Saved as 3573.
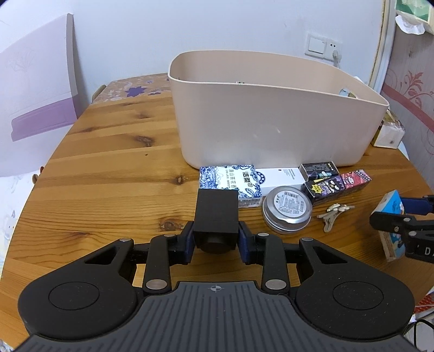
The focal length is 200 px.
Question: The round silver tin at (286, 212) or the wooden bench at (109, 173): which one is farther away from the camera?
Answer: Of the two, the round silver tin at (286, 212) and the wooden bench at (109, 173), the farther is the wooden bench.

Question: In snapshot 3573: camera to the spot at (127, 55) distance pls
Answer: The camera sees the spot at (127, 55) at a depth of 52.0 centimeters.

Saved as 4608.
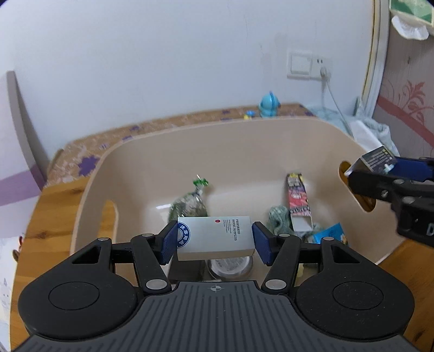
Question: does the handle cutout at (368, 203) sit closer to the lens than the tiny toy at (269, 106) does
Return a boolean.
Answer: true

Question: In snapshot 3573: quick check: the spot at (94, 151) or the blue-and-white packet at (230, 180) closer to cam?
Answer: The nearer to the camera, of the spot at (94, 151) and the blue-and-white packet at (230, 180), is the blue-and-white packet at (230, 180).

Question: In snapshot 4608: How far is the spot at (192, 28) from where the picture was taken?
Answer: Seen from the camera, the spot at (192, 28) lies at a depth of 38.8 centimeters.

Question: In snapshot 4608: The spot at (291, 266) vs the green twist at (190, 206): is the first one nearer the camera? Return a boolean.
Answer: true

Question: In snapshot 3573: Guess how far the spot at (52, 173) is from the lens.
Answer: The range from the camera to the spot at (52, 173) is 25.0 centimeters.

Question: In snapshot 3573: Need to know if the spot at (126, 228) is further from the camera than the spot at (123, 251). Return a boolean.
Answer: true

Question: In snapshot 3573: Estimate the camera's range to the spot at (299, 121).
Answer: The distance from the camera to the spot at (299, 121) comes out to 19.0 centimeters.

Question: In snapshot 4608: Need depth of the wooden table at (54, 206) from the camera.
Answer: Relative to the camera, the wooden table at (54, 206) sits at a depth of 30.1 centimeters.

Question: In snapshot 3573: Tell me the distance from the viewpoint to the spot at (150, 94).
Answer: Along the camera's viewing axis, the spot at (150, 94) is 44.8 centimeters out.

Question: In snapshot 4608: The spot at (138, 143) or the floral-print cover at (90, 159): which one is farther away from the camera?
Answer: Of the pair the spot at (138, 143) and the floral-print cover at (90, 159), the one farther out is the floral-print cover at (90, 159).

